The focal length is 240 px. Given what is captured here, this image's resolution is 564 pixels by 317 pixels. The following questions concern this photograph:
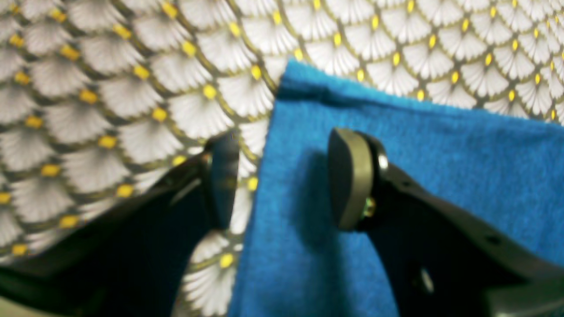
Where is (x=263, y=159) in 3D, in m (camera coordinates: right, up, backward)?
(-0.012, 0.001, -0.129)

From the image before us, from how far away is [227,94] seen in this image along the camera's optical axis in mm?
133

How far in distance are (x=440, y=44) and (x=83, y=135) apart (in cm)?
21.6

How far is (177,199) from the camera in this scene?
0.249 ft

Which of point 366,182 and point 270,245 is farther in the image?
point 270,245

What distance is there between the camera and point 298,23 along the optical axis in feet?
0.478

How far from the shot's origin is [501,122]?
0.144 metres

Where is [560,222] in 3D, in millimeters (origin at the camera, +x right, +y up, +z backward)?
(166, -37, -141)

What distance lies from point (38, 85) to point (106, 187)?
0.067 meters

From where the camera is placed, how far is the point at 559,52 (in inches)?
6.45

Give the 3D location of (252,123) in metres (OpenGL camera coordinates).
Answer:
(-0.019, 0.020, -0.132)

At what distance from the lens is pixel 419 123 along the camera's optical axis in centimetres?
14.0

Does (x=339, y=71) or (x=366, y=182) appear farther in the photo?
(x=339, y=71)

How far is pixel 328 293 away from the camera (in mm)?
122

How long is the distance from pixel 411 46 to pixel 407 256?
13.6 centimetres

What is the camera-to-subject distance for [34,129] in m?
0.120

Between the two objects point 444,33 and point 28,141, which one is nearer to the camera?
point 28,141

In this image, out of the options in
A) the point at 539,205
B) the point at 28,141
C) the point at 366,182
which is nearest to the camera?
the point at 366,182

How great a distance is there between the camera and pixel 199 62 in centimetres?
13.4

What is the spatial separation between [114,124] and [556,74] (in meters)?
0.280

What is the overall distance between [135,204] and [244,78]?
0.094 metres

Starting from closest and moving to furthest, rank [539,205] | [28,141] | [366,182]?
[366,182] < [28,141] < [539,205]

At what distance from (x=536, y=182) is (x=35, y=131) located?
28.3 cm
